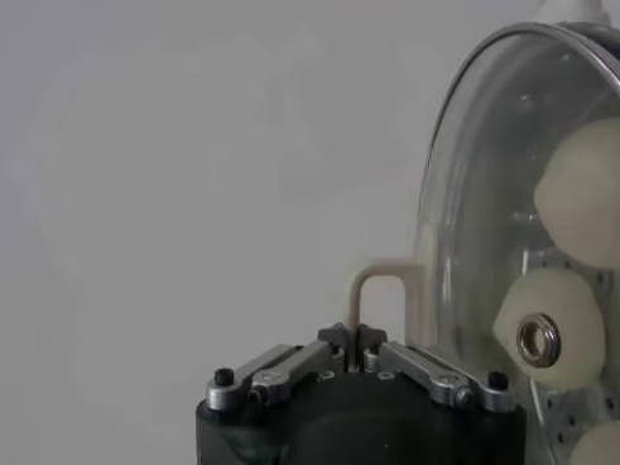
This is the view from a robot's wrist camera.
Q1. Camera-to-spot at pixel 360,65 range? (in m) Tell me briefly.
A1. That's 0.551 meters.

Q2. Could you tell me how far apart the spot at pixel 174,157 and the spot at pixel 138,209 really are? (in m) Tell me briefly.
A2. I get 0.082 meters.

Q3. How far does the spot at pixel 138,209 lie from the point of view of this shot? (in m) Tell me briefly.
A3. 0.547 meters, roughly.

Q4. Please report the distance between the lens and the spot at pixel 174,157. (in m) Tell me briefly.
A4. About 0.548 meters.

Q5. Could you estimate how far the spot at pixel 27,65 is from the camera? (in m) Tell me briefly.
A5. 0.557 meters, roughly.

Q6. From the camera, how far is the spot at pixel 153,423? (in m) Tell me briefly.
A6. It's 0.531 meters away.

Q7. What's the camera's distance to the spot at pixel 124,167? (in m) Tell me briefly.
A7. It's roughly 0.550 meters from the lens.

